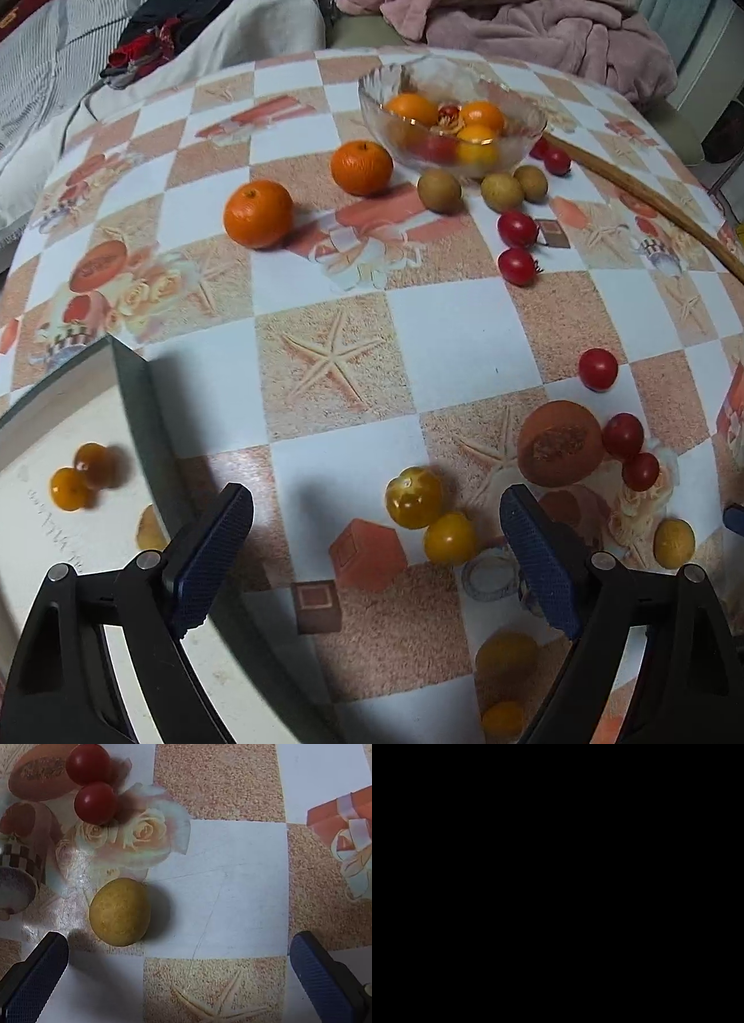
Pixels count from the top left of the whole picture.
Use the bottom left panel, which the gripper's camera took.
Width-wise, the tan round fruit located at (120, 911) comes in at 24 millimetres.
